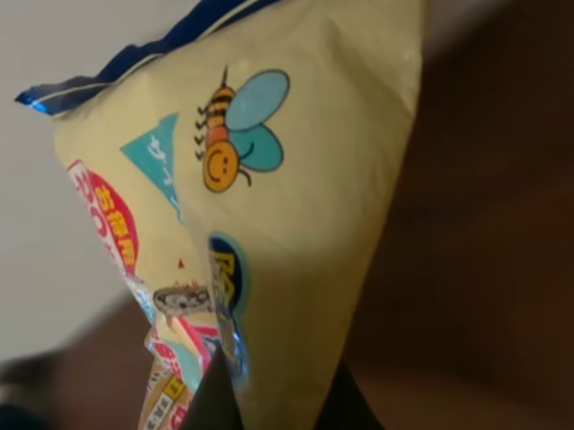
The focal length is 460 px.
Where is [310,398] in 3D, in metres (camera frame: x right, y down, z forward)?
(0.004, 0.029, 0.073)

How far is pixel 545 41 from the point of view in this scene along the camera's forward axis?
0.840 feet

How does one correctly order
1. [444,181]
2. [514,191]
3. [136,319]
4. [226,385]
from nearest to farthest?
1. [226,385]
2. [514,191]
3. [444,181]
4. [136,319]

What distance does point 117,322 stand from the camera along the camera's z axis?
41.1 cm

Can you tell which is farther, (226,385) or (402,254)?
(402,254)

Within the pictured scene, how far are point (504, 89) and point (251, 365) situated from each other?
0.815 feet

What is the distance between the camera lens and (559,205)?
0.237 m

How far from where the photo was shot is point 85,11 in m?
0.220

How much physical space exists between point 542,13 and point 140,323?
1.201ft

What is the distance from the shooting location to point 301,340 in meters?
0.074

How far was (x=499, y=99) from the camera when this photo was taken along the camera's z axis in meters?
0.264

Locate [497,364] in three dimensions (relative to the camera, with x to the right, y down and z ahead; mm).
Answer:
(105, 75, 237)

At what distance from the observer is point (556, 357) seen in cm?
22.4

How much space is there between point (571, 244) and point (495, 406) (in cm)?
8.8

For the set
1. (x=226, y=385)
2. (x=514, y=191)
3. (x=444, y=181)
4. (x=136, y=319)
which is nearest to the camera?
(x=226, y=385)

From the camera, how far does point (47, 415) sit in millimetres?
435

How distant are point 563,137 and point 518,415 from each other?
5.52 inches

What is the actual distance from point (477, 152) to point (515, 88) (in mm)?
41

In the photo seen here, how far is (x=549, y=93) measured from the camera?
24.9 centimetres

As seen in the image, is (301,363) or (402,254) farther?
(402,254)

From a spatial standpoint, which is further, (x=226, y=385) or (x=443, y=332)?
(x=443, y=332)

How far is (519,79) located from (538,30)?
0.099 ft

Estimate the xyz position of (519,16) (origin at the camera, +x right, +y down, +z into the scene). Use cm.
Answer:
(13.4, -11.5, 26.7)
